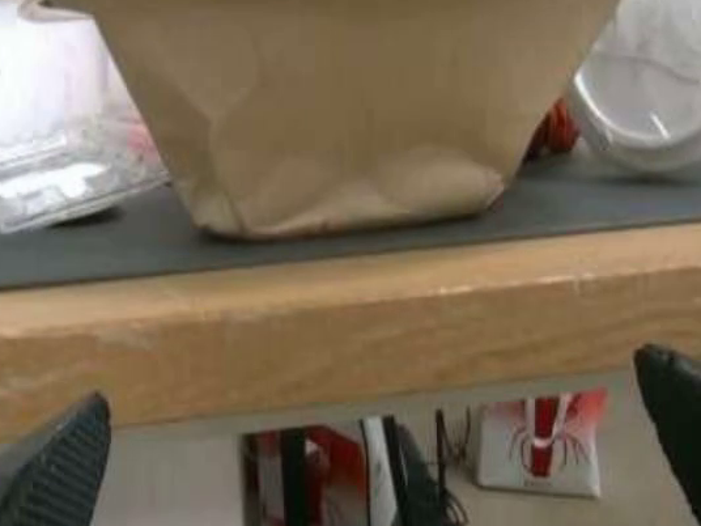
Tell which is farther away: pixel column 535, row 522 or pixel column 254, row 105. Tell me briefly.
My answer is pixel column 535, row 522.
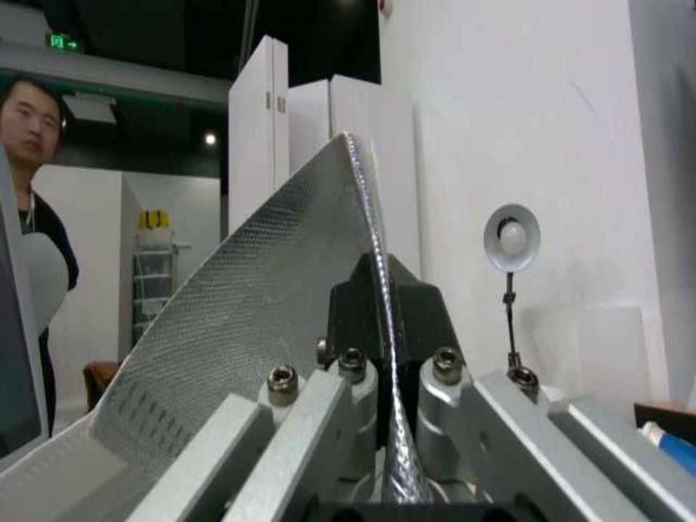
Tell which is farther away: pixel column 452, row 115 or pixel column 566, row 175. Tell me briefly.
My answer is pixel column 452, row 115.
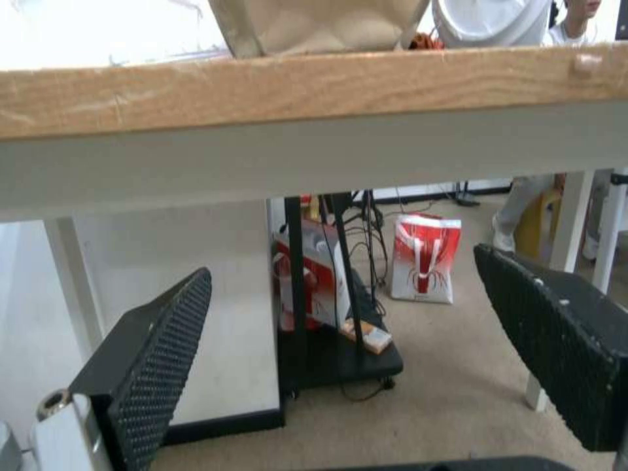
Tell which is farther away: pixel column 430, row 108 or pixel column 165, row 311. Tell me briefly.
My answer is pixel column 430, row 108.
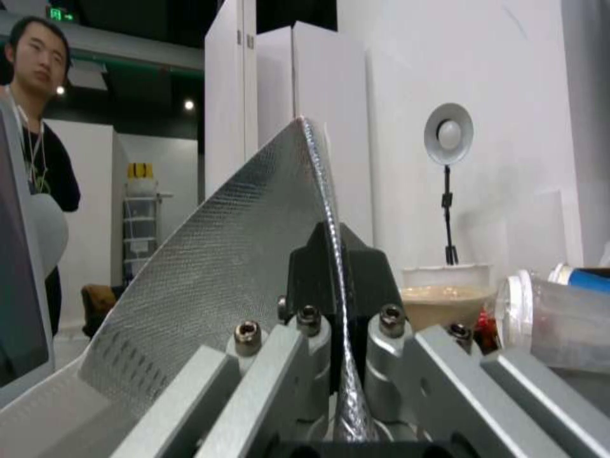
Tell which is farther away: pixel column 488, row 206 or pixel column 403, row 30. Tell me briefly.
My answer is pixel column 403, row 30.
